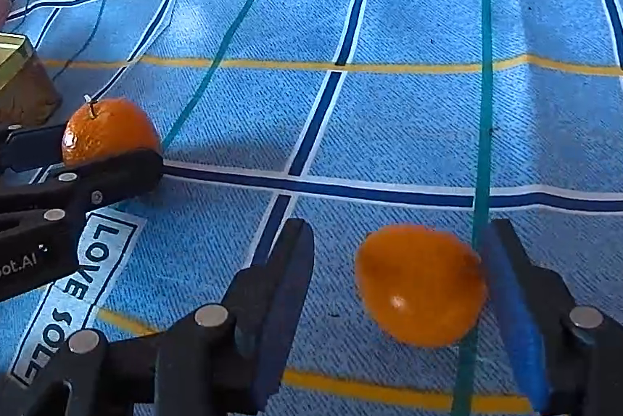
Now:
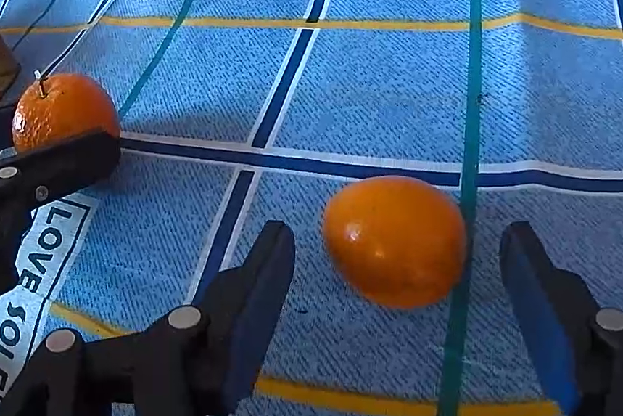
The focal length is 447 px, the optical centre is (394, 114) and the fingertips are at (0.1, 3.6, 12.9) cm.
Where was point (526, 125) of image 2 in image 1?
[531, 154]
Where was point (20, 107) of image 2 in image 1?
[71, 126]
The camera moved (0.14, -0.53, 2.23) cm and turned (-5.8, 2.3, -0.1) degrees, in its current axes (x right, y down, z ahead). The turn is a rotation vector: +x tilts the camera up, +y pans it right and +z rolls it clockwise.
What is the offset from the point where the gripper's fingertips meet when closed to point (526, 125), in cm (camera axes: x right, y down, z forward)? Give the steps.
In image 1: (531, 154)
Lens distortion: too large to triangulate
Depth ≈ 15.9 cm
Right of the camera = (x - centre x) * depth / focal length = (526 - 394) * 15.9 / 447 = 4.7 cm
Down from the camera = (y - centre y) * depth / focal length = (125 - 114) * 15.9 / 447 = 0.4 cm
Offset = (right, down, depth) - fingertips = (4.7, 0.4, 15.9) - (0.1, 3.6, 12.9) = (4.6, -3.2, 3.0) cm
Between the fingers? no
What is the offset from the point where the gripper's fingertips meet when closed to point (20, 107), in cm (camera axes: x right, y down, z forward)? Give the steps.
In image 1: (71, 126)
Lens distortion: too large to triangulate
Depth ≈ 12.4 cm
Right of the camera ≈ -14.1 cm
Down from the camera ≈ -0.3 cm
Offset = (right, down, depth) - fingertips = (-14.1, -0.3, 12.4) - (0.1, 3.6, 12.9) = (-14.2, -3.9, -0.5) cm
Between the fingers? no
